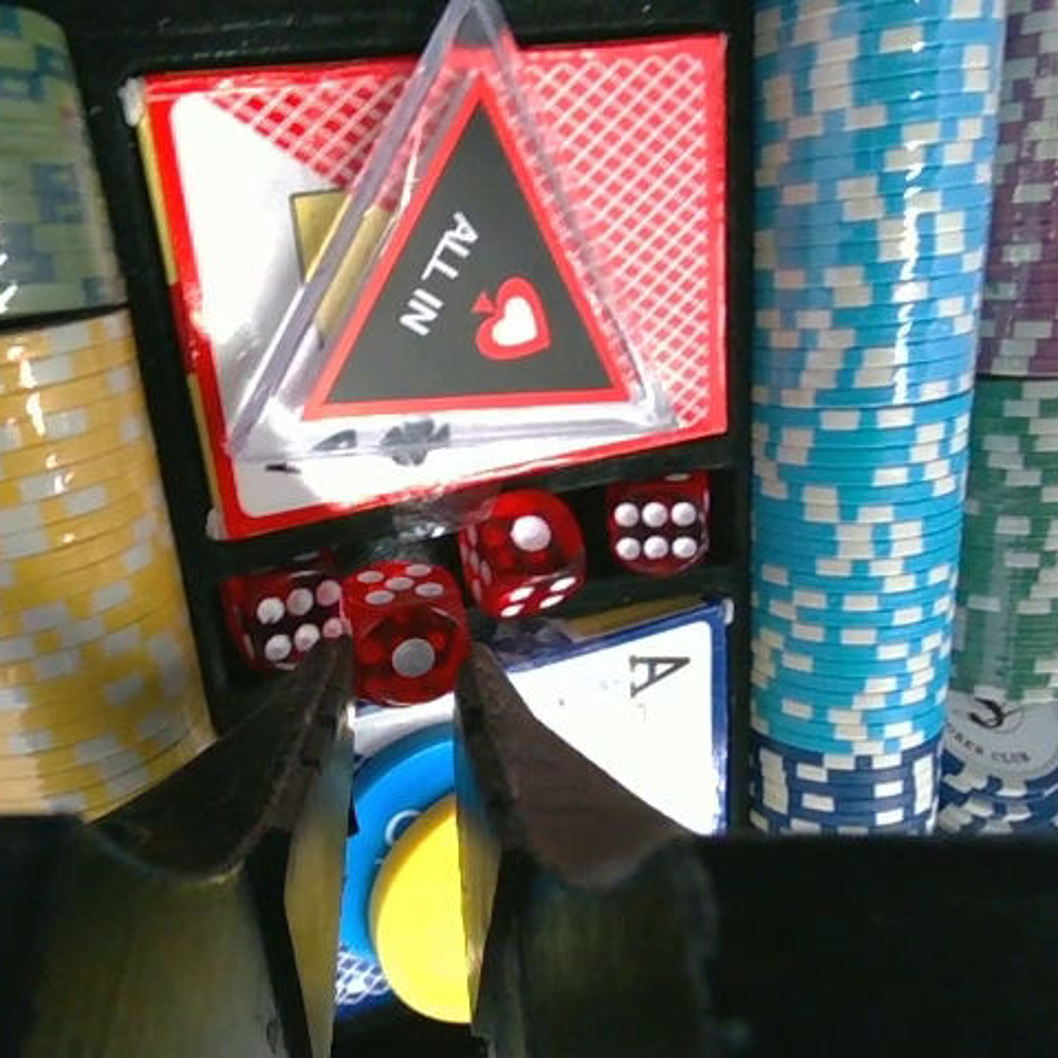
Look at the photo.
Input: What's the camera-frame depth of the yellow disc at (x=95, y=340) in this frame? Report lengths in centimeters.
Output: I'd say 11.9 cm.
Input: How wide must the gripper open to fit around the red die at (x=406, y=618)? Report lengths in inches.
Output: 0.7 in, roughly.
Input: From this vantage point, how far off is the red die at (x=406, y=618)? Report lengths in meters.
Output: 0.140 m or so.
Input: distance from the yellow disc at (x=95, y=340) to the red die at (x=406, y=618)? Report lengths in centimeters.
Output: Estimated: 5.7 cm.
